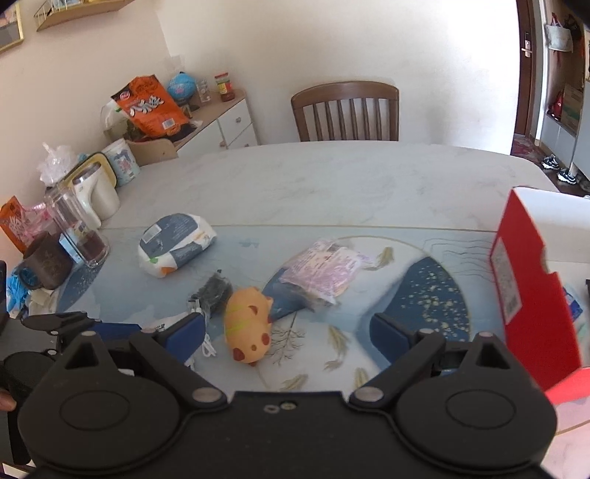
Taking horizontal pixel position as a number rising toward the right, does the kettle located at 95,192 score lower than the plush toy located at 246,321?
yes

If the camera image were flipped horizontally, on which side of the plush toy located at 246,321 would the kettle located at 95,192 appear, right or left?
right

